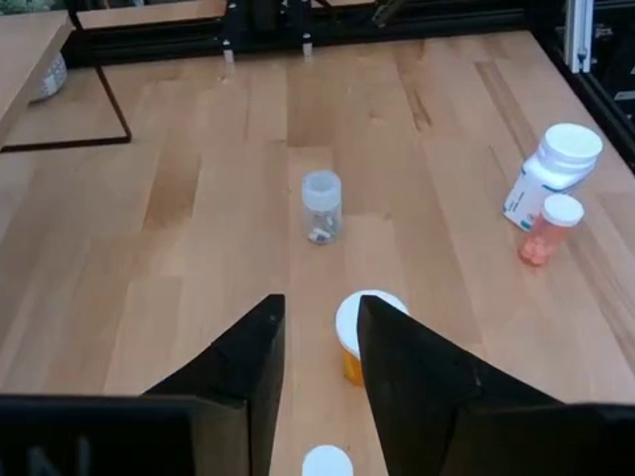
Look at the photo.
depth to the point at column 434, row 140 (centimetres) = 47.0
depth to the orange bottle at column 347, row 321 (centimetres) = 26.7
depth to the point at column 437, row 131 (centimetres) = 47.9
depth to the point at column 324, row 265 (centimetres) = 37.3
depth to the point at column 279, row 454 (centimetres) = 27.9
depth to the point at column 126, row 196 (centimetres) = 43.2
